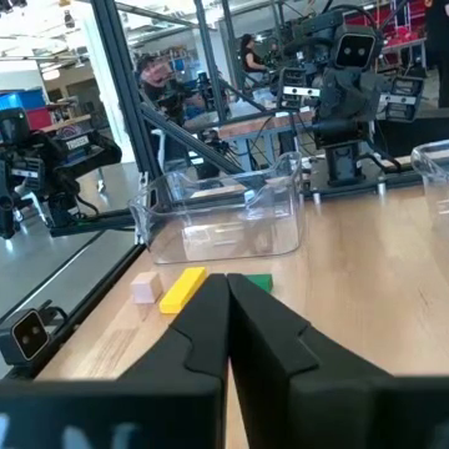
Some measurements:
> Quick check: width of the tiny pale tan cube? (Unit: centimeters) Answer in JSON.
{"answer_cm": 4.1}
